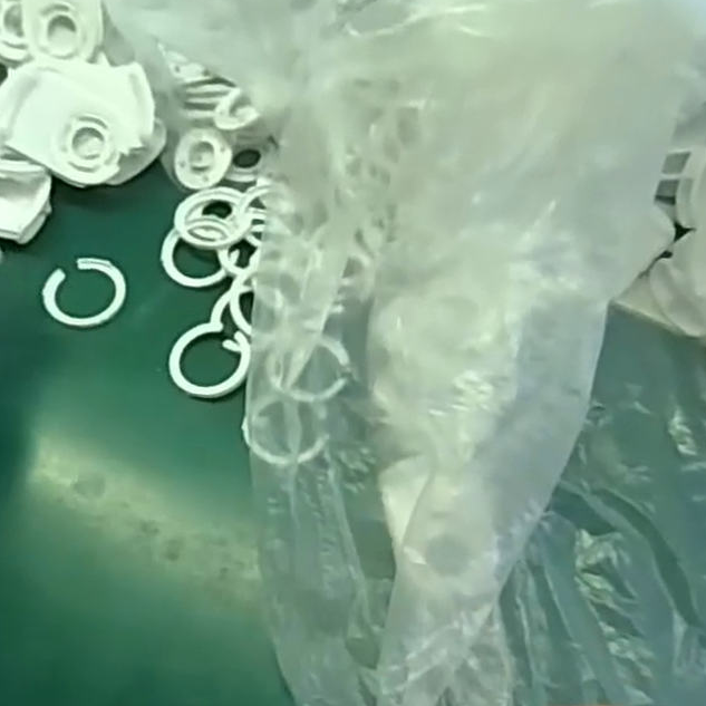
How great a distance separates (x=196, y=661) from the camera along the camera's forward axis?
0.464 m

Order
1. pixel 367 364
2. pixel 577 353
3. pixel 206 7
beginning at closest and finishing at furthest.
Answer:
pixel 577 353 < pixel 367 364 < pixel 206 7

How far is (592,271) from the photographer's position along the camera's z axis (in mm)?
484

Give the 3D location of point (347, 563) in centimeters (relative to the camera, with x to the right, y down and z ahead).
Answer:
(-0.3, 11.8, 47.7)

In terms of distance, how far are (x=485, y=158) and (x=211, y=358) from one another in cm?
20.5

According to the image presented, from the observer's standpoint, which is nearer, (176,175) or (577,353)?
(577,353)

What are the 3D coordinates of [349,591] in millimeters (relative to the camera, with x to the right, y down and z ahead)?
(-2, 133, 471)

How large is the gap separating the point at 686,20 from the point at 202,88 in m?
0.325

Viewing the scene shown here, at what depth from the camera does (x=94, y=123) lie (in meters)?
0.625

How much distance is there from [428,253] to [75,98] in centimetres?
28.6

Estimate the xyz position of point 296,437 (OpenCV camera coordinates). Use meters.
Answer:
(-0.031, 0.048, 0.480)

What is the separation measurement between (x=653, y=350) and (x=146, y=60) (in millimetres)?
395

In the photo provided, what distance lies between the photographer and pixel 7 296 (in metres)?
0.614

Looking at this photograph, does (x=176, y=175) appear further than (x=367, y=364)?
Yes

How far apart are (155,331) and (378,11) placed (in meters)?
0.234

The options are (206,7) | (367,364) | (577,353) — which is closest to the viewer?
(577,353)

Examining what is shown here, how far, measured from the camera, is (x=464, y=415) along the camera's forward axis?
1.489 ft

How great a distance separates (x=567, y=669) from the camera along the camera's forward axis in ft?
1.480

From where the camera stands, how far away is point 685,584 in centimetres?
47.9

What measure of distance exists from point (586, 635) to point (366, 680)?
12.3cm

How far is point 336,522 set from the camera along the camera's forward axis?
48.3 centimetres

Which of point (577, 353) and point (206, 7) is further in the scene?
point (206, 7)

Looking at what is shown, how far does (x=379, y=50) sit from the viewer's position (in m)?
0.504
